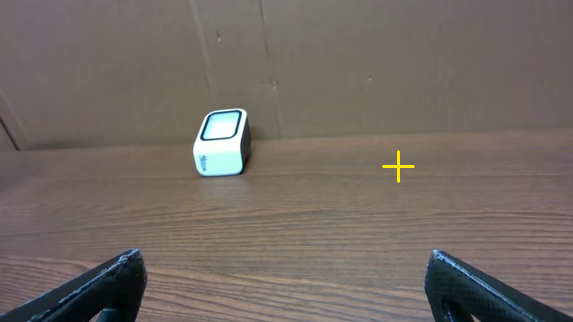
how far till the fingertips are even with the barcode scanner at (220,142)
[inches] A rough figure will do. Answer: 16 in.
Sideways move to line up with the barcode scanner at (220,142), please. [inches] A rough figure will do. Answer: Left 5 in.
